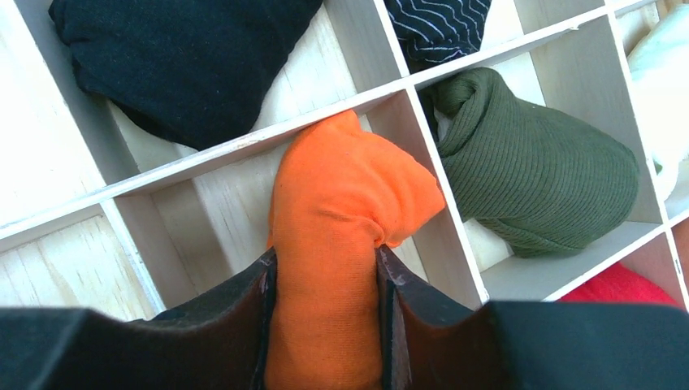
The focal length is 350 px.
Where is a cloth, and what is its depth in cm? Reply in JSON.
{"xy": [541, 172], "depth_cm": 13.7}
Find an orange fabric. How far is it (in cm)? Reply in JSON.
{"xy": [357, 195], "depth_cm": 11.4}
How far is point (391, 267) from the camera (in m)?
0.101
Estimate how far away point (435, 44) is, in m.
0.141
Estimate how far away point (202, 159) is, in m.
0.111
